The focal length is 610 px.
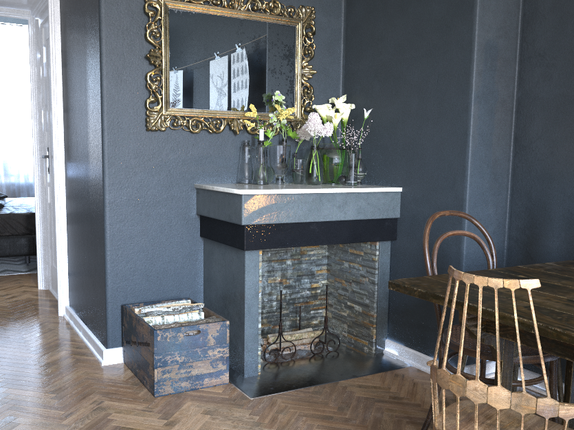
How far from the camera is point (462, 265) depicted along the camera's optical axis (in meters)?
3.04

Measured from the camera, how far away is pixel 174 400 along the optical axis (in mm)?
2809

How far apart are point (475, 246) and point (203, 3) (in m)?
1.95

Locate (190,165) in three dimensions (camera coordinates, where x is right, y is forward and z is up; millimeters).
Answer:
(-544, 3432, 279)

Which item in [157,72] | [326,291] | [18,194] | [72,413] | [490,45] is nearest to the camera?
[72,413]

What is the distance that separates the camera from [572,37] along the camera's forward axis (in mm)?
2818

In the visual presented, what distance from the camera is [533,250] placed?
3030 millimetres

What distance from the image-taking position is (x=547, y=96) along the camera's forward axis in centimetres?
294

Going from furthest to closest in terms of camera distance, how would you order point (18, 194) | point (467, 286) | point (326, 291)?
point (18, 194) > point (326, 291) > point (467, 286)

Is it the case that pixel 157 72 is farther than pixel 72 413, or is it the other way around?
pixel 157 72

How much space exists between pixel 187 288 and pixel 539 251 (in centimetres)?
190

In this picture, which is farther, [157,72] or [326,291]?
[326,291]

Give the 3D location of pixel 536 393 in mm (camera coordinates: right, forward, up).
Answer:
(1225, 2963, -876)

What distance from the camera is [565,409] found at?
1479 mm

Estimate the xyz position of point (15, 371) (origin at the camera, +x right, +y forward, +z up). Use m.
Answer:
(-1.41, 3.15, -0.81)

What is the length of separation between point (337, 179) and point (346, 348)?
1005 millimetres

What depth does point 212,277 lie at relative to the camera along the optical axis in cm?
342

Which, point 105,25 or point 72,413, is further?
point 105,25

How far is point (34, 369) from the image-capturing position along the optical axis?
3185 mm

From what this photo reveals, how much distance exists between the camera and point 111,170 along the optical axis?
322 centimetres

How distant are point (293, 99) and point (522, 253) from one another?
158cm

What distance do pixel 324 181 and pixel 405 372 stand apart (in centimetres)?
119

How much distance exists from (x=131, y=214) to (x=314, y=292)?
4.18ft
